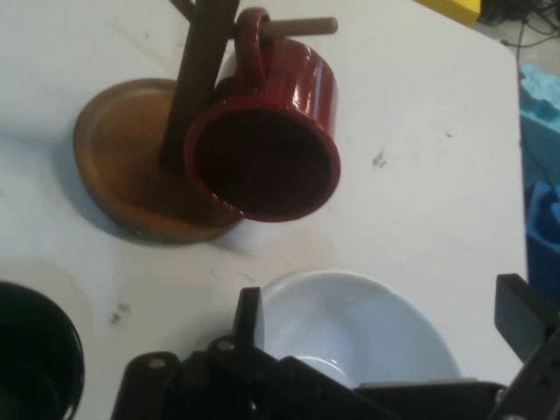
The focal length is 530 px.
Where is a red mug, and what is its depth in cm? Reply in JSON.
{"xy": [261, 157], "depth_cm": 39.1}
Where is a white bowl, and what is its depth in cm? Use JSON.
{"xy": [346, 325], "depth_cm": 35.0}
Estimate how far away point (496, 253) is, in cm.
48.4
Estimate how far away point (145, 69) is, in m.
0.473
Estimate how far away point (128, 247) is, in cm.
36.9
